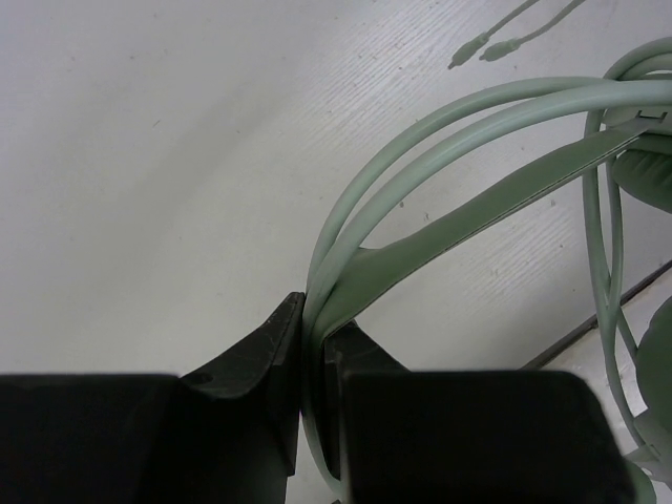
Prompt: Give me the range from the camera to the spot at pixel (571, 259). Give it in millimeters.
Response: 398mm

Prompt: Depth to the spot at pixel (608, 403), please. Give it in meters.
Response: 0.414m

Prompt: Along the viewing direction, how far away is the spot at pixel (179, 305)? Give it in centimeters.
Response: 42.5cm

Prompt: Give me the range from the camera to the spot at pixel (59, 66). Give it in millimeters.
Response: 392mm

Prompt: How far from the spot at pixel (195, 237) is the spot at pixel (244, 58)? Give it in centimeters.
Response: 17.9cm

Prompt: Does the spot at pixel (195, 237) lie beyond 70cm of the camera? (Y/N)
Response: N

